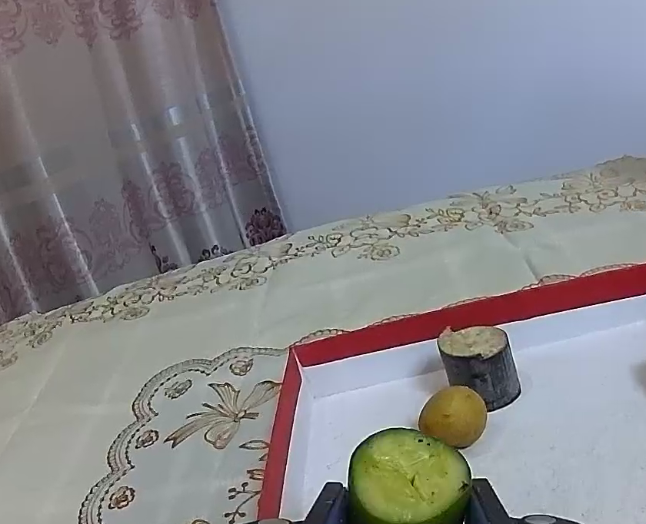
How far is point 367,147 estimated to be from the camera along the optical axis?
1.243 meters

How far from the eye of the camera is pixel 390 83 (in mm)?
1169

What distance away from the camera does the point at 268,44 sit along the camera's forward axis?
122.9 cm

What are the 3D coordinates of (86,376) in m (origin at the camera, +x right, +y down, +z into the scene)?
(-0.199, 0.088, 0.445)

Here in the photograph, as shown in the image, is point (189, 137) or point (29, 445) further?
point (189, 137)

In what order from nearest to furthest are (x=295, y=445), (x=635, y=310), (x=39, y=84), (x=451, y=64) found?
1. (x=295, y=445)
2. (x=635, y=310)
3. (x=39, y=84)
4. (x=451, y=64)

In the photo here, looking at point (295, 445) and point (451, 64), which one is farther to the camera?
point (451, 64)

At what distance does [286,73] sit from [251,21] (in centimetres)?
15.1

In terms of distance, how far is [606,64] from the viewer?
0.986 metres

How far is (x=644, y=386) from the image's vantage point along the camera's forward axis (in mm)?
245

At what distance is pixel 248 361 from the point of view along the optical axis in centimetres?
38.7

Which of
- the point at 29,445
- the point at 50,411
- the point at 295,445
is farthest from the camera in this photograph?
the point at 50,411

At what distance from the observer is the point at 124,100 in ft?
3.551

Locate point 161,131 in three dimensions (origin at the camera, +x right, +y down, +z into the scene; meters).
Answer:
(-0.342, -0.281, 1.162)

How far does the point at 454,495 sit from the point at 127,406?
31.0cm

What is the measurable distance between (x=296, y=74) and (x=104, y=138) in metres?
0.447

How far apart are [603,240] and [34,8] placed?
0.942 meters

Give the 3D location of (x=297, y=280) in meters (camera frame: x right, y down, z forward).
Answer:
(-0.022, 0.015, 0.494)

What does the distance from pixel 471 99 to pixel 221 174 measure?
0.563 m

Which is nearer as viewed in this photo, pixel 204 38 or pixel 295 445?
pixel 295 445

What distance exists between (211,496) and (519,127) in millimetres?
1031

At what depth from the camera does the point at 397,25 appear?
1.112m

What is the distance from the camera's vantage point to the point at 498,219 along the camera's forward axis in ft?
1.664
